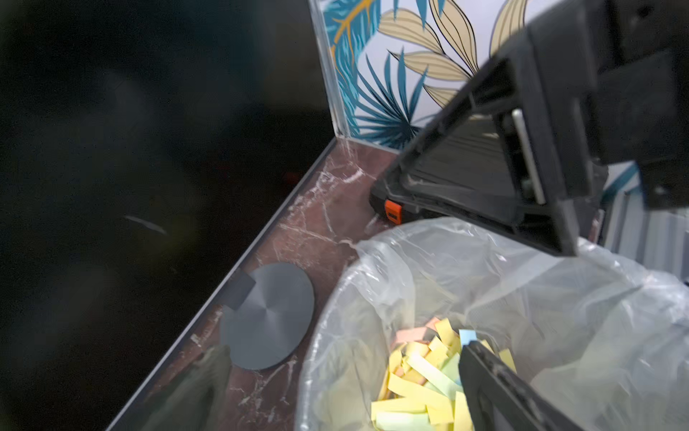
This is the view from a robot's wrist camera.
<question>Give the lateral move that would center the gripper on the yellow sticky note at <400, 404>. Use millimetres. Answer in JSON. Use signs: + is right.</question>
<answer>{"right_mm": 68}</answer>
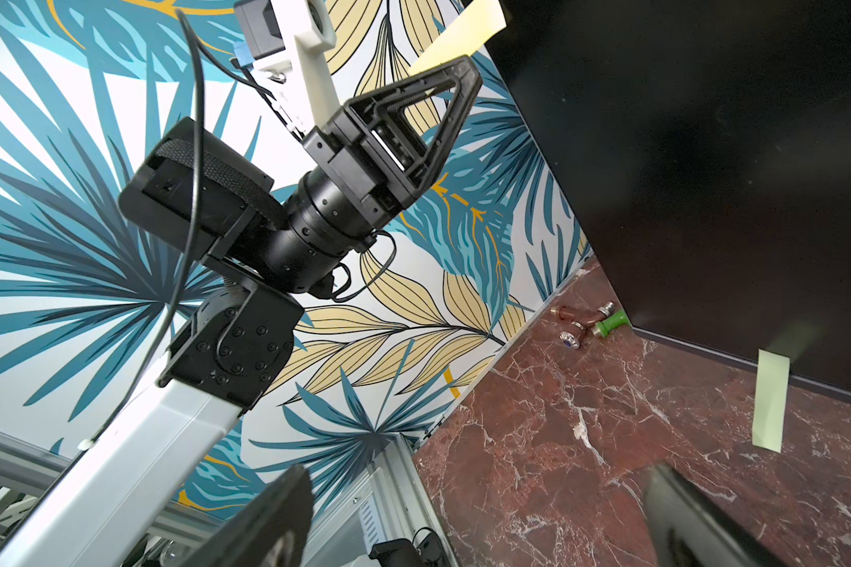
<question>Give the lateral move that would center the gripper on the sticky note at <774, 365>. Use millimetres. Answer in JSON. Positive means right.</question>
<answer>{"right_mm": 237}</answer>
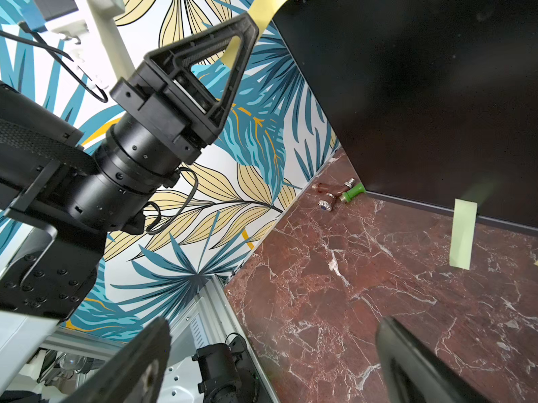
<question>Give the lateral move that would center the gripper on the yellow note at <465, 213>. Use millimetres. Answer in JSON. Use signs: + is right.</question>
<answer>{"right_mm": 215}</answer>
